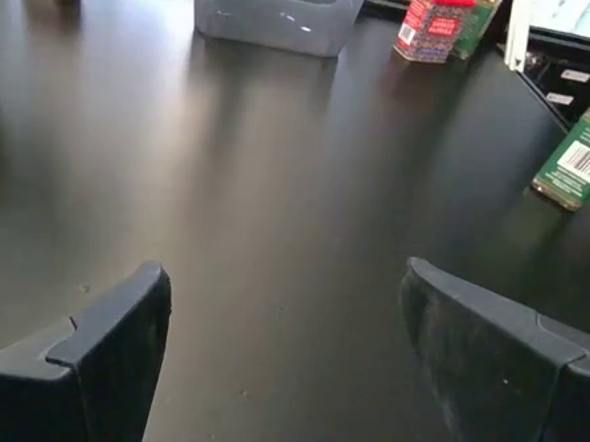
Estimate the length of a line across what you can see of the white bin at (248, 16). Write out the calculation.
Actual size ≈ 20.7 cm
Opposite edges: (195, 9), (357, 13)
Size in the image = √((357 - 195)² + (13 - 9)²) = 162 px
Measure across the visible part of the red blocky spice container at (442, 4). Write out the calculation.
Actual size ≈ 8.2 cm
Opposite edges: (406, 13), (458, 34)
Size in the image = √((458 - 406)² + (34 - 13)²) = 56 px
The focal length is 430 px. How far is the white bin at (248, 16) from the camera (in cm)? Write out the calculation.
Distance = focal length × actual size / size in the image = 430 × 20.7 / 162 = 54.9 cm
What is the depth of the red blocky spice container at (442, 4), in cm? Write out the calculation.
Distance = focal length × actual size / size in the image = 430 × 8.2 / 56 = 63.0 cm
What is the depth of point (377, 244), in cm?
33.4
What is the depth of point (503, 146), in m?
0.495
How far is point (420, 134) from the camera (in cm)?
48.1
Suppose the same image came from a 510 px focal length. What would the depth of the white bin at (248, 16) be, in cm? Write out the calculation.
Distance = focal length × actual size / size in the image = 510 × 20.7 / 162 = 65.2 cm
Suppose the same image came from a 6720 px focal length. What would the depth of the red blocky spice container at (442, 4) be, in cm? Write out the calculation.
Distance = focal length × actual size / size in the image = 6720 × 8.2 / 56 = 984.0 cm
